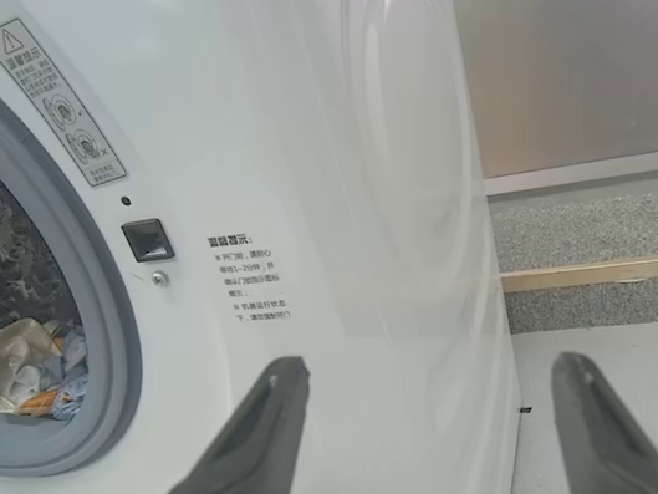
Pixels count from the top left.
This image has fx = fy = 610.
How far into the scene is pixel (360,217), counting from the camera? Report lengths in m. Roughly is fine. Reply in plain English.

The range from the camera to pixel (360,217) is 0.35 m.

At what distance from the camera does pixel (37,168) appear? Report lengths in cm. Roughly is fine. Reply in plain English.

Pixel (37,168) sits 35 cm from the camera.

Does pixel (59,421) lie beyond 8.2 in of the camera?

Yep

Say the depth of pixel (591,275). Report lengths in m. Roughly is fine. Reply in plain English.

The range from the camera to pixel (591,275) is 0.92 m.

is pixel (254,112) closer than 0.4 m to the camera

Yep

